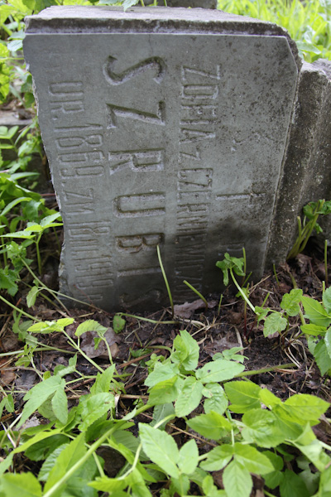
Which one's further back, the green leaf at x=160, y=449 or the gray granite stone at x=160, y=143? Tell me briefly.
The gray granite stone is the more distant one.

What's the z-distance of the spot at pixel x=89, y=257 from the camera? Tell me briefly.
Looks like 37.3 in.

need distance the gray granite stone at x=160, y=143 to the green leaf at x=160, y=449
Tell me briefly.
Best guess: 17.4 in.

